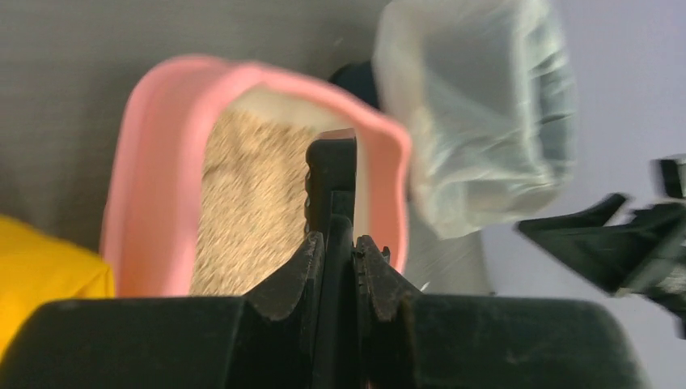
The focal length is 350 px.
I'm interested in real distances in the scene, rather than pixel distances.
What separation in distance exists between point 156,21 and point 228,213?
20.7 cm

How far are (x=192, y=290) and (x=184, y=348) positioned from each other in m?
0.353

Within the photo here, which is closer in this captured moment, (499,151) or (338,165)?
(338,165)

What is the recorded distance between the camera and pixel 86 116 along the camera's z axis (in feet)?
0.991

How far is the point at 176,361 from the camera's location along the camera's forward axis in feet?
0.100

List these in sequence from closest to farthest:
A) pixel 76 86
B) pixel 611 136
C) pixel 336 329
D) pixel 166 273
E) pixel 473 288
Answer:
pixel 336 329, pixel 166 273, pixel 76 86, pixel 611 136, pixel 473 288

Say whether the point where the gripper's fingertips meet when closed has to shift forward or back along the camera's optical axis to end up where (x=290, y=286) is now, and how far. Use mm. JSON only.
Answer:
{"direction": "back", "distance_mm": 63}

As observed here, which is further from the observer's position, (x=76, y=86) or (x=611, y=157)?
(x=611, y=157)

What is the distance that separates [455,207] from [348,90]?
25.2cm

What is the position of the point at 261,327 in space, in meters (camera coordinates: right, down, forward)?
(-0.010, 0.016, 0.043)

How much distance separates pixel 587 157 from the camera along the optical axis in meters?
0.712

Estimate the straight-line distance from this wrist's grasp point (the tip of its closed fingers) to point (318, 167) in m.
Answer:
0.045

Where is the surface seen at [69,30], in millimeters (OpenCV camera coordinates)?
(-235, -143, 297)

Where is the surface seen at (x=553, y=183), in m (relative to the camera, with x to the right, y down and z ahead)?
(0.249, -0.016, 0.409)

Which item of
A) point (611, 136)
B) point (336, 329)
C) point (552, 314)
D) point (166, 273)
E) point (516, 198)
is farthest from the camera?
point (611, 136)

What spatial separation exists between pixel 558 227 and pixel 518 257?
53.5 centimetres

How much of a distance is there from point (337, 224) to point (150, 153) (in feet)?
0.555

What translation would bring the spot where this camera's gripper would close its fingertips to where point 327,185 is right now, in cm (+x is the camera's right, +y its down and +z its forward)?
(-0.5, -2.3, 2.7)

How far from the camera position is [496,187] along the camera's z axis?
0.362 meters

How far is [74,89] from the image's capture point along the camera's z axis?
297mm

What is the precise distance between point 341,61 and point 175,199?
0.404 metres

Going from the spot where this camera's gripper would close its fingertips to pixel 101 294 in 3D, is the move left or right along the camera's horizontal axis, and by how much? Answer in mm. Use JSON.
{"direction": "left", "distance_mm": 128}

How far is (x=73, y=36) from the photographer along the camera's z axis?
299 millimetres

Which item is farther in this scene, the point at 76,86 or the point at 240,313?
the point at 76,86

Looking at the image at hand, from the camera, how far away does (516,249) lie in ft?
2.791

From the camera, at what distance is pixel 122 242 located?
9.60 inches

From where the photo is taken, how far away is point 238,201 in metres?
0.381
